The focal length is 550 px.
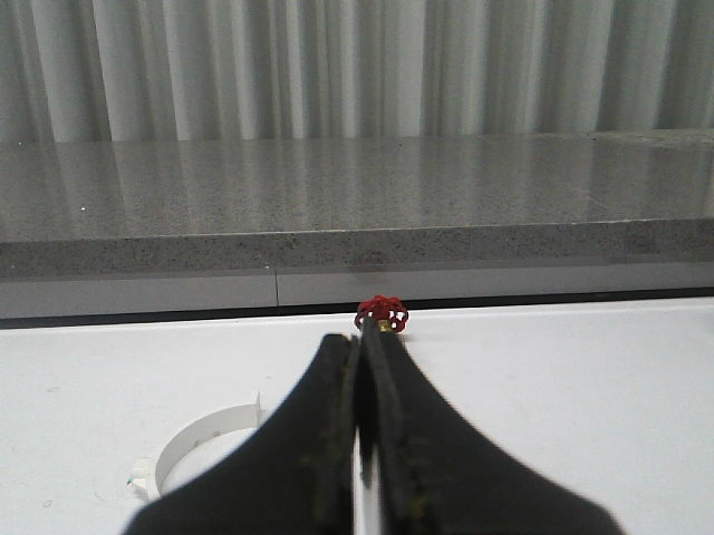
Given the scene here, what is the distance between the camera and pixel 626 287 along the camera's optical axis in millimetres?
618

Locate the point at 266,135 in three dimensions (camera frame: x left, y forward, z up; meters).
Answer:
(0.181, 1.076, 0.211)

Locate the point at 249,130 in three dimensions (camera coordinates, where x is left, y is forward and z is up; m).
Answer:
(0.211, 1.064, 0.217)

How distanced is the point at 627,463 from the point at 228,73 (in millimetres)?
924

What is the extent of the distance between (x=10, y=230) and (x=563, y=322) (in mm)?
587

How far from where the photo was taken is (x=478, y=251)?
1.898 ft

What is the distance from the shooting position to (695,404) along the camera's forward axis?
1.416 ft

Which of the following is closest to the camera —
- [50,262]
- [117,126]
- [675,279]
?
[50,262]

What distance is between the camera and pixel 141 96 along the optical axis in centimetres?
108.1

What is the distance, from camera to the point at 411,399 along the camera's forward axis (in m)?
0.086

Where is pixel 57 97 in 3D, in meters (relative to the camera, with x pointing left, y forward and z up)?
(0.577, 1.059, 0.279)

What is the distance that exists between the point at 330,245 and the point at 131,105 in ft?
2.307

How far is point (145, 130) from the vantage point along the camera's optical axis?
43.49 inches

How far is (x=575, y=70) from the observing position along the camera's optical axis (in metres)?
1.059

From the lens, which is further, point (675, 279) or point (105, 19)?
point (105, 19)

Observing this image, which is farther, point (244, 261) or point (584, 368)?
point (244, 261)

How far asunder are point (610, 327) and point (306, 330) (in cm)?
30.7

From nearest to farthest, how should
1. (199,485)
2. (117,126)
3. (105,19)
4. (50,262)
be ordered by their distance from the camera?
1. (199,485)
2. (50,262)
3. (105,19)
4. (117,126)

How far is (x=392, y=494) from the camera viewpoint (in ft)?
0.219

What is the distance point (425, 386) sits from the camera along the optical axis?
0.092 metres

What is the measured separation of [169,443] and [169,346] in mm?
171

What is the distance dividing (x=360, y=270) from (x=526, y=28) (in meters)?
0.677
